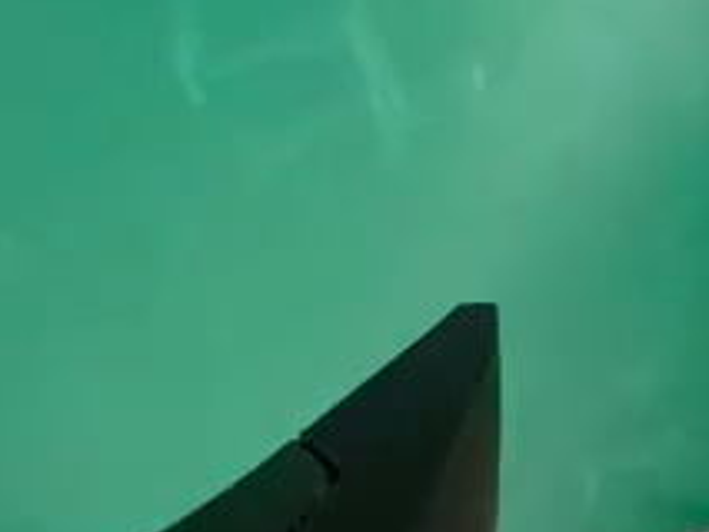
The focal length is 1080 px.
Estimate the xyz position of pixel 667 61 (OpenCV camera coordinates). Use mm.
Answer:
(64, -42, 212)

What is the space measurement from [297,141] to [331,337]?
0.045 metres

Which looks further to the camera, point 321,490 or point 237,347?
point 237,347

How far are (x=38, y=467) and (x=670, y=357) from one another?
0.158 metres

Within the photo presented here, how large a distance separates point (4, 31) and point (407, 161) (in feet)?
0.342

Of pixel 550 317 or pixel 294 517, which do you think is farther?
pixel 550 317

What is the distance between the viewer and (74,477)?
0.283 meters

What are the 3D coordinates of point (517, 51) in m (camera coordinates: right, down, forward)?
(0.035, -0.046, 0.224)

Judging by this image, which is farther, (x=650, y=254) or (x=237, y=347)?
(x=237, y=347)

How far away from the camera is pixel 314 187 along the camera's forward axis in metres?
0.246

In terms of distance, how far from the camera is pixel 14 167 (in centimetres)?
27.4

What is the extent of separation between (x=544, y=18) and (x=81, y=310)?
0.132m

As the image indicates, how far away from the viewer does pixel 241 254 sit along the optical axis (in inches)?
10.07

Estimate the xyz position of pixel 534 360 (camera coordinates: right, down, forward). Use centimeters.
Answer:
(4.0, 2.0, 23.4)

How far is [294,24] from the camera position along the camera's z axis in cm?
24.1

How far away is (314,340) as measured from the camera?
25.3 cm

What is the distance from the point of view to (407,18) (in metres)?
0.231

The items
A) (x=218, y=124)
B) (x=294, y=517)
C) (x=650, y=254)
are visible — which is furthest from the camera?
(x=218, y=124)

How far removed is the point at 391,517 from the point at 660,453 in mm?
174

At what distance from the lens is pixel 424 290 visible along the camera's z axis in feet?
0.790

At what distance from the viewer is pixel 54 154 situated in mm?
269

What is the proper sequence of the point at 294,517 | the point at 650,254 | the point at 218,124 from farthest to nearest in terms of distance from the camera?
1. the point at 218,124
2. the point at 650,254
3. the point at 294,517

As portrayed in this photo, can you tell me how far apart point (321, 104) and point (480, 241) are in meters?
0.047
